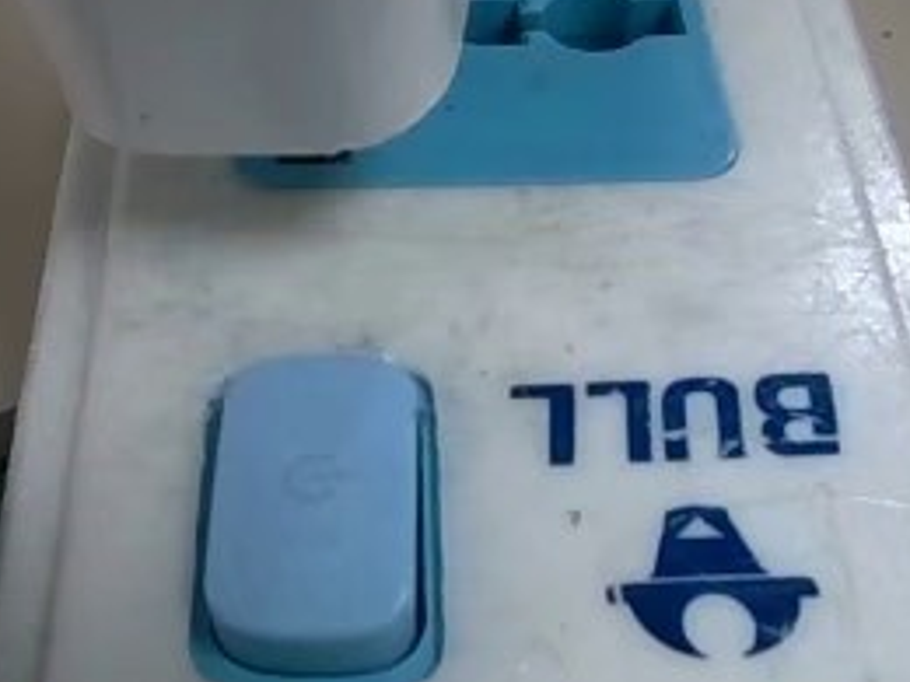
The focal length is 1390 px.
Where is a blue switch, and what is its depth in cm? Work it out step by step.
Pixel: (320, 522)
Edge pixels: (197, 522), (439, 522)
Size in pixels = 439 − 197 = 242 px
True size ≈ 1.3 cm
Depth = focal length × true size / size in pixels = 1390 × 1.3 / 242 = 7.5 cm
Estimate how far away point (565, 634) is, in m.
0.07
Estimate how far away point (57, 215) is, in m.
0.09
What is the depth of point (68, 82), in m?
0.08
